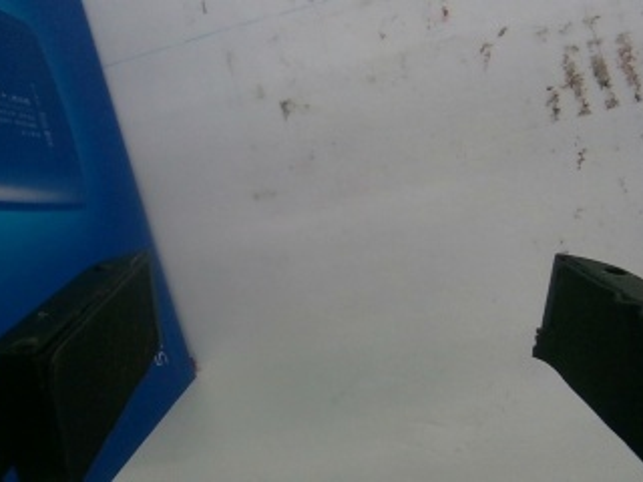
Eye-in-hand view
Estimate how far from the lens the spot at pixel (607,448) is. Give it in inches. 9 inches.
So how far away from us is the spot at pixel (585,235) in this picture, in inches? 8 inches.
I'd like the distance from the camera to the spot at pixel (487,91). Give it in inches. 8 inches.
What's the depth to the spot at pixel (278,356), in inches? 9 inches.
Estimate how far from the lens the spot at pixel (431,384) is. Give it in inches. 8 inches.
